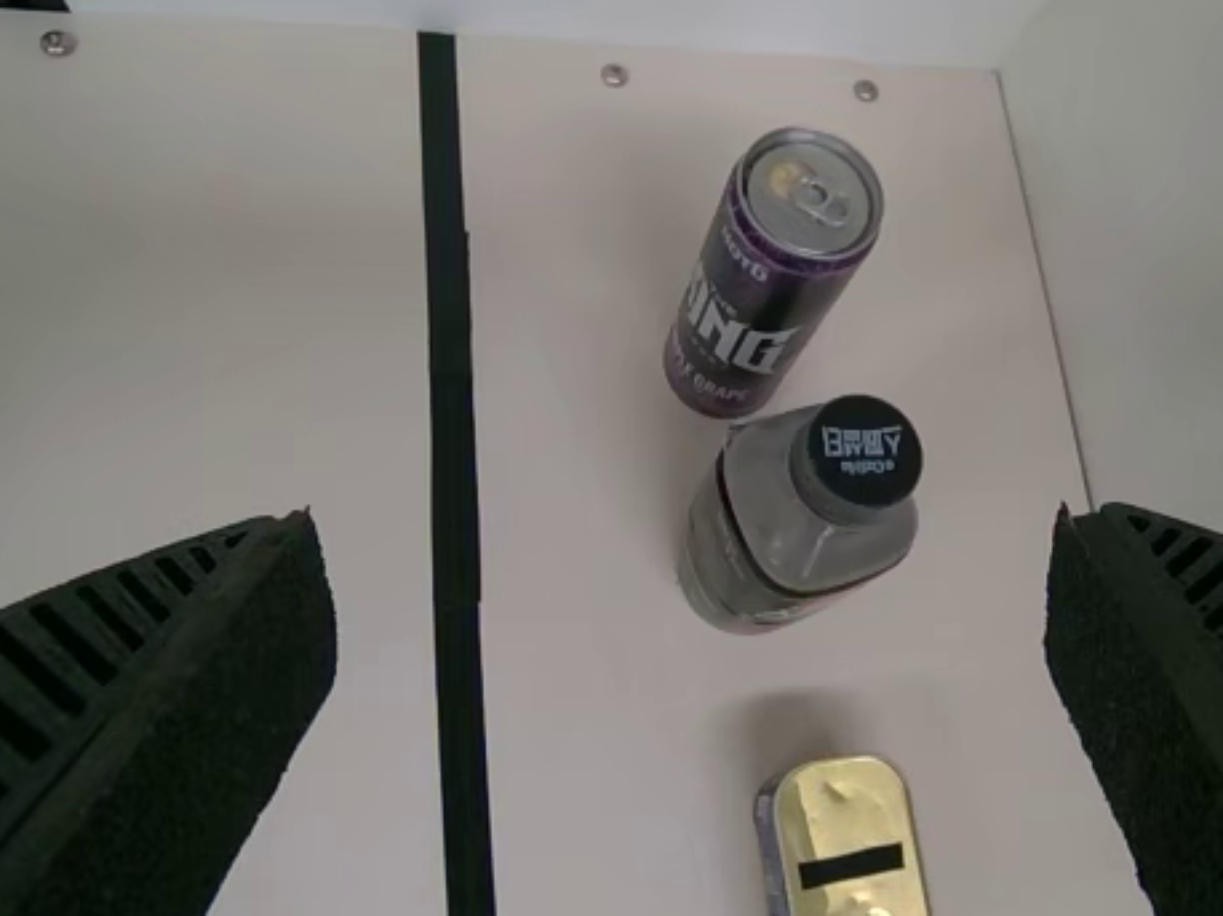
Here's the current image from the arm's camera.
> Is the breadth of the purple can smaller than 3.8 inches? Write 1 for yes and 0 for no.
1
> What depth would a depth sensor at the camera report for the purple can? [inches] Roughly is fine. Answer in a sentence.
I'd estimate 14 inches.
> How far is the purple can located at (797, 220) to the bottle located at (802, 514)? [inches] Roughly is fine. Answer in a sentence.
It's about 4 inches.
